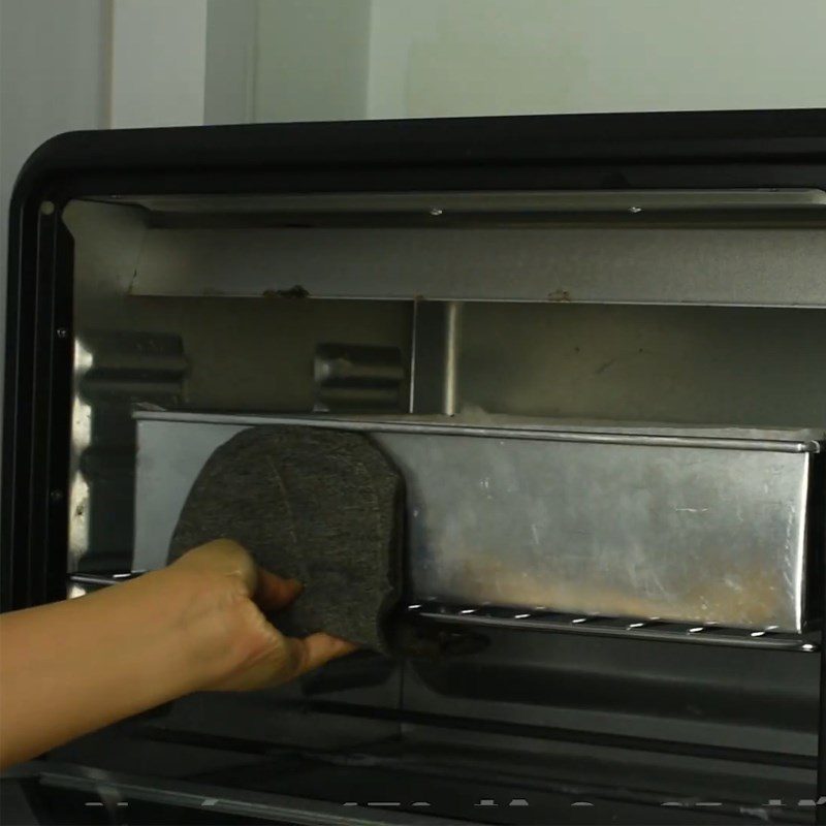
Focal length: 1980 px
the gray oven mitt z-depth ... 985 millimetres
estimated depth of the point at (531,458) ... 961 millimetres
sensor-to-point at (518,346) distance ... 1269 millimetres
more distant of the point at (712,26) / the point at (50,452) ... the point at (712,26)
